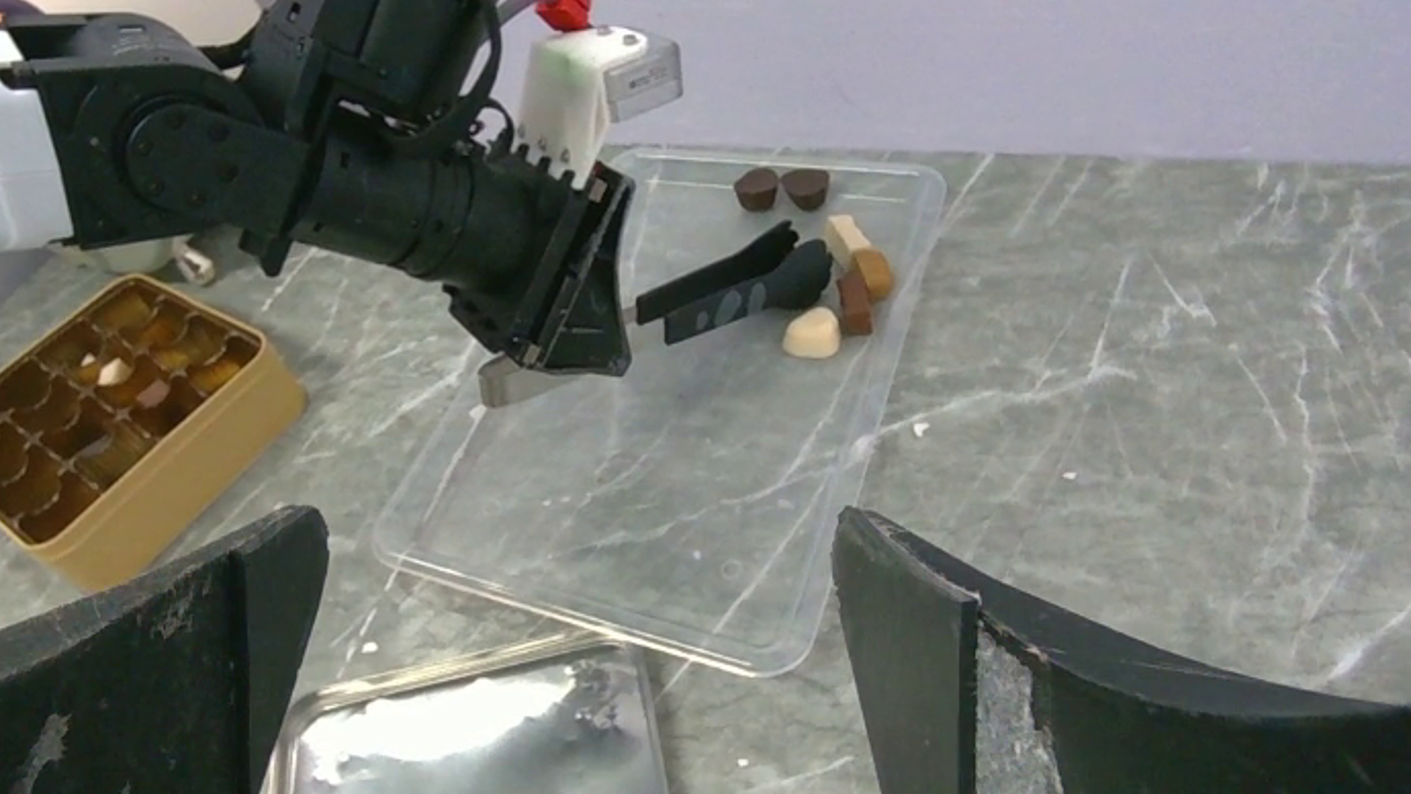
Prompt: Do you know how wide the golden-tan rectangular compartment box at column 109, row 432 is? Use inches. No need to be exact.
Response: 7 inches

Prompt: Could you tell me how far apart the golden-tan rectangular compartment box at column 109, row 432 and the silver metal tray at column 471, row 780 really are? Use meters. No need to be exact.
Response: 0.33 meters

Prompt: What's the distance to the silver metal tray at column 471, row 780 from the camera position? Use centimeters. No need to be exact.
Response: 41 centimeters

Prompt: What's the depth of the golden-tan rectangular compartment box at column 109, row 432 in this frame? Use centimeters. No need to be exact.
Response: 56 centimeters

